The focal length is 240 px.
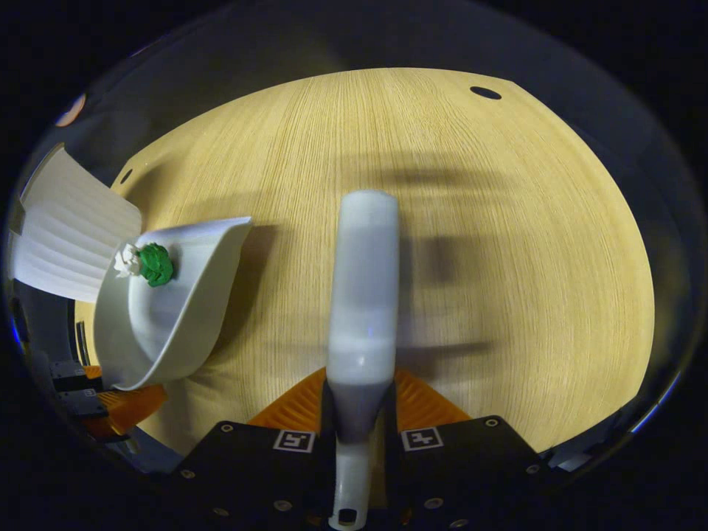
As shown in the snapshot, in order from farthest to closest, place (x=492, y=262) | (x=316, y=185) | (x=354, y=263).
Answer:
(x=316, y=185)
(x=492, y=262)
(x=354, y=263)

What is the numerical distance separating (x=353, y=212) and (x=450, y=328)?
3.94 inches

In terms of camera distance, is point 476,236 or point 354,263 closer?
point 354,263

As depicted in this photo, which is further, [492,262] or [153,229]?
[153,229]

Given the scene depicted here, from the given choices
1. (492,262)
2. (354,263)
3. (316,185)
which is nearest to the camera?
(354,263)

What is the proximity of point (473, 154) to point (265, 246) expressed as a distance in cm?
20.8

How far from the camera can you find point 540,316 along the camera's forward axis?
13.4 cm

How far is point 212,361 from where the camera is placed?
0.155 metres

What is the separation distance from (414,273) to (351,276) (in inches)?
2.30

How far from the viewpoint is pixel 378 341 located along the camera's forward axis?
10.9 centimetres

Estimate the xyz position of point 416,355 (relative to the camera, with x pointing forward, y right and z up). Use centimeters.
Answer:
(13.9, 4.0, -6.3)

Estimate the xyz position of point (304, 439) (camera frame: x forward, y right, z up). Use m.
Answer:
(0.059, -0.016, -0.065)

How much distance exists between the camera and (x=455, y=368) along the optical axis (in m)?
0.133

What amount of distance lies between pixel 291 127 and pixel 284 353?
0.264m

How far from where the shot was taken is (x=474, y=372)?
5.10 inches

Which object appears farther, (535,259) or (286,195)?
(286,195)

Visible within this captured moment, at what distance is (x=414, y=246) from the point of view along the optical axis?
0.165 meters

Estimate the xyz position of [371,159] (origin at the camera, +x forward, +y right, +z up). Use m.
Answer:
(0.198, 0.016, 0.107)

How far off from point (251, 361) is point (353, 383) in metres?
0.091

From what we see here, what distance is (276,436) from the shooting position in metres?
0.060

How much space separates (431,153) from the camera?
7.55 inches

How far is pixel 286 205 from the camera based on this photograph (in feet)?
0.635

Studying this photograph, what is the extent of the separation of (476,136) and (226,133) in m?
0.311
